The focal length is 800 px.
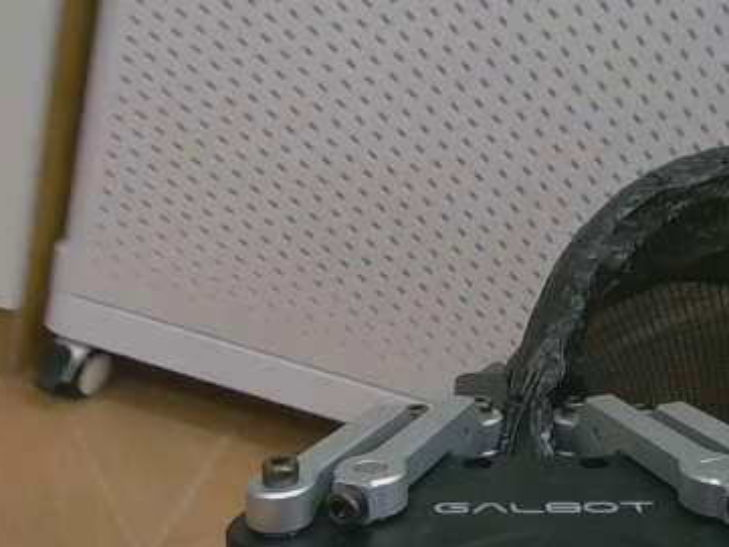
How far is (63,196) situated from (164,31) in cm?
17.4

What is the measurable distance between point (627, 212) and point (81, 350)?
2.056 ft

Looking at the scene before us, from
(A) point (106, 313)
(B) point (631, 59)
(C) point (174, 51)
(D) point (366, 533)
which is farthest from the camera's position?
(A) point (106, 313)

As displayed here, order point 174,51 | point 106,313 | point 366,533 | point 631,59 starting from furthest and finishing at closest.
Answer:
1. point 106,313
2. point 174,51
3. point 631,59
4. point 366,533

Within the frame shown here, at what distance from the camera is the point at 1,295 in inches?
28.94

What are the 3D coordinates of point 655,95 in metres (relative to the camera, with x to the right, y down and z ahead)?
(0.219, -0.134, 0.569)

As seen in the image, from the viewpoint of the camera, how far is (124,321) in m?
0.726

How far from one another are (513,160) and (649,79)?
120mm

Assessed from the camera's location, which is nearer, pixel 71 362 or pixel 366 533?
pixel 366 533

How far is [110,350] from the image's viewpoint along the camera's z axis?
2.441ft

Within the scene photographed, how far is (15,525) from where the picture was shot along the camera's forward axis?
62.2 centimetres

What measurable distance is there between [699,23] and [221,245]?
419 millimetres

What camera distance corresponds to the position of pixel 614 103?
57.6 centimetres

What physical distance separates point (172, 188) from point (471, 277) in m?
0.254

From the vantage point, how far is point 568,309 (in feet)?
0.631

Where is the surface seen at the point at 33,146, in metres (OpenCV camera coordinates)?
(-0.266, -0.105, 0.680)

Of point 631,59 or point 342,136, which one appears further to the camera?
point 342,136

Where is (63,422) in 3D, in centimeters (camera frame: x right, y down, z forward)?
(-25.4, 12.6, 73.4)

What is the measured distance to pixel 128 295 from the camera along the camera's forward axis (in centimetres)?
71.6

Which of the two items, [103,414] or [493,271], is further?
[103,414]

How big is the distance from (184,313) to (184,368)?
0.052 metres

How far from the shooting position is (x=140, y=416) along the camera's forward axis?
76.0cm

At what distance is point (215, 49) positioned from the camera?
619 mm
